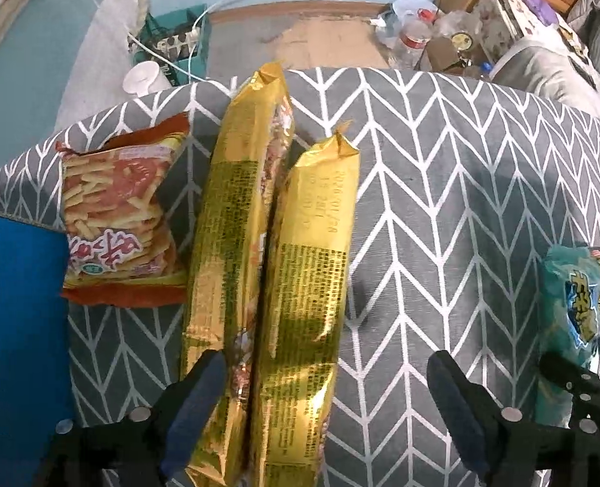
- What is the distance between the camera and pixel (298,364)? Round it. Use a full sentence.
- The camera is separated from pixel (298,364) by 11 cm.
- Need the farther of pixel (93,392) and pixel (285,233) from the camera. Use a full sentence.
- Of pixel (93,392) and pixel (285,233), the more distant from the viewpoint is pixel (93,392).
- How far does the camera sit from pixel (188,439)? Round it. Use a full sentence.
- Pixel (188,439) has a depth from the camera of 7 cm.
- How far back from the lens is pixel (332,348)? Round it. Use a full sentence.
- By my estimate, pixel (332,348) is 11 cm from the camera.
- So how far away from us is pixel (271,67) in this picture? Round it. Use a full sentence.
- The camera's distance to pixel (271,67) comes out to 13 cm.
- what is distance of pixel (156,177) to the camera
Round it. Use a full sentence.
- The z-distance from the camera to pixel (156,177) is 12 cm.
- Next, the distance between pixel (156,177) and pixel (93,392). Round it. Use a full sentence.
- From pixel (156,177) to pixel (93,392) it is 14 cm.
